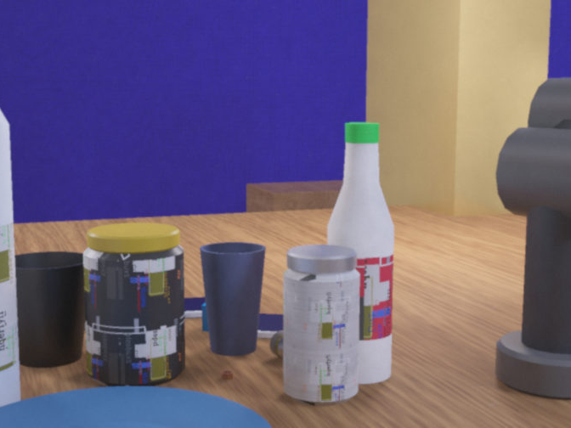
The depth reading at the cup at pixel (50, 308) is 80.6cm.
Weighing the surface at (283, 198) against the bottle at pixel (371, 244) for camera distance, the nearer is the bottle at pixel (371, 244).
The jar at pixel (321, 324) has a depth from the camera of 70.7cm.
